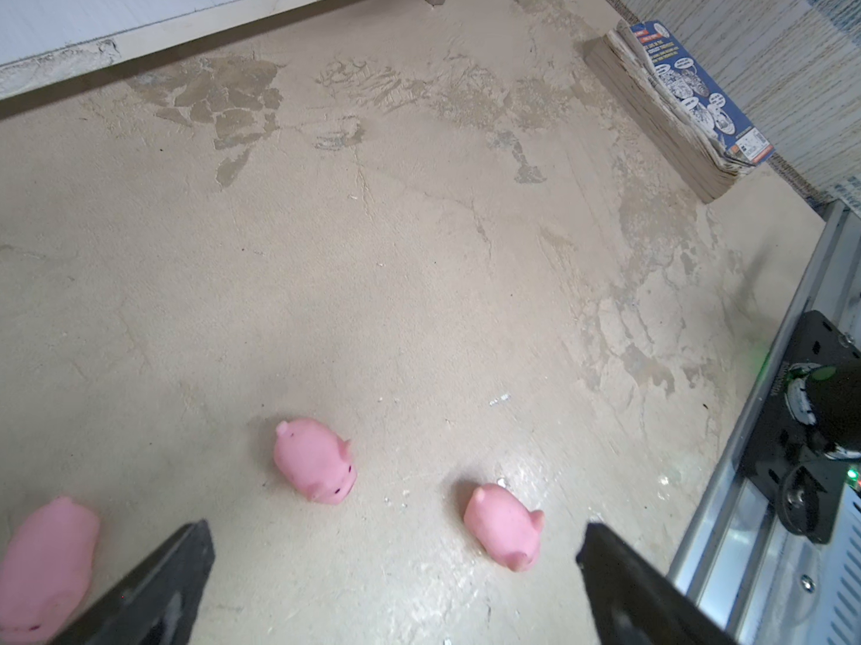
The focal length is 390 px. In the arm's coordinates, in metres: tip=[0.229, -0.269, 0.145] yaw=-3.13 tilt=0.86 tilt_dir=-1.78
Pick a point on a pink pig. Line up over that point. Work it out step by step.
Pink pig: pixel (311, 451)
Where the gripper would land: (337, 476)
Offset right in the picture: about -0.013 m
Offset up in the picture: about 0.011 m
Picture right, in the arm's axes = (cos(yaw), sin(yaw)) = (cos(-3.13), sin(-3.13)) = (-1.000, -0.012)
Picture up, in the arm's axes = (-sin(yaw), cos(yaw)) = (0.012, -1.000)
Move = offset right * picture right + offset up * picture up = -0.013 * (-1.000, -0.012) + 0.011 * (0.012, -1.000) = (0.013, -0.011) m
Goal = tip + move = (0.229, -0.269) + (0.013, -0.011) = (0.242, -0.280) m
Length of the move = sqrt(0.013^2 + (-0.011)^2) = 0.017 m
Lined up before the move (within 0.02 m)? 0.017 < 0.02, so yes
